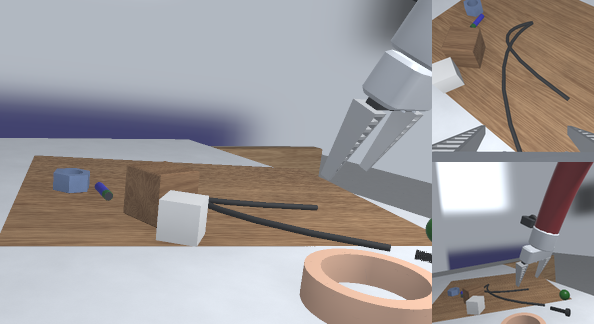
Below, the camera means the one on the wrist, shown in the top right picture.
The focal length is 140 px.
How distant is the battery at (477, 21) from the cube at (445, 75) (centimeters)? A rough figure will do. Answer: approximately 16 cm
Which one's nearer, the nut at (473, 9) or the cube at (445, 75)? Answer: the cube
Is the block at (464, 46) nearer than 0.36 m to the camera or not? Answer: yes
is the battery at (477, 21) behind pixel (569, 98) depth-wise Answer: yes
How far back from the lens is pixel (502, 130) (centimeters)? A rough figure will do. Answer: approximately 23 cm
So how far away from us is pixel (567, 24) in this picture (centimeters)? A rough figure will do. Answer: approximately 33 cm
